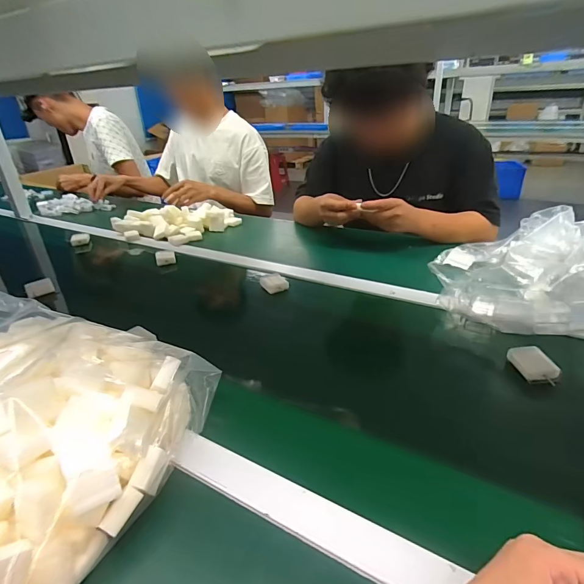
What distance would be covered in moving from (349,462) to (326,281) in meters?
0.405

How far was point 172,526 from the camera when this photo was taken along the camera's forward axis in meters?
0.373

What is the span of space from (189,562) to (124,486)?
0.401 feet

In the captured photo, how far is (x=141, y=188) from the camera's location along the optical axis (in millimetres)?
1429

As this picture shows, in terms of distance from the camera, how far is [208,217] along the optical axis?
3.404 ft

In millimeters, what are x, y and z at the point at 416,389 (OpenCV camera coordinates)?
(343, 270, 1045)

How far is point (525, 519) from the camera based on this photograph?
326 millimetres

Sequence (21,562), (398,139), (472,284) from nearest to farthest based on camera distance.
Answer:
(21,562) → (472,284) → (398,139)

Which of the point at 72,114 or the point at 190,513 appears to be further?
the point at 72,114

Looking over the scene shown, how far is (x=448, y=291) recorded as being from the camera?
0.618 meters

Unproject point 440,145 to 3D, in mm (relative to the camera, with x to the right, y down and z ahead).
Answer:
(348, -343, 889)

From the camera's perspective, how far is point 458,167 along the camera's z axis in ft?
2.926

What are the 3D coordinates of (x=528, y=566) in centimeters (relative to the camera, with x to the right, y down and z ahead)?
(14.4, 16.8, 23.2)

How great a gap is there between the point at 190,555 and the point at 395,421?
78.6 centimetres

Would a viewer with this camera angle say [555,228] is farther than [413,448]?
No

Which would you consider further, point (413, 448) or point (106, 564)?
point (413, 448)

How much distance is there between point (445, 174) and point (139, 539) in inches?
35.79

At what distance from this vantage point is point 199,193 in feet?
3.888

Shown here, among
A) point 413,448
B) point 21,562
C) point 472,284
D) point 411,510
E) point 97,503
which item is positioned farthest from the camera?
point 413,448

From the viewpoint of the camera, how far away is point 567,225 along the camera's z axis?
66.7 cm

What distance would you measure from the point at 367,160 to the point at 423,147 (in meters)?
0.135

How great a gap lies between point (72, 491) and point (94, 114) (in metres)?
1.455

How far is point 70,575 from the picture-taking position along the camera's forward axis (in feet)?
0.962
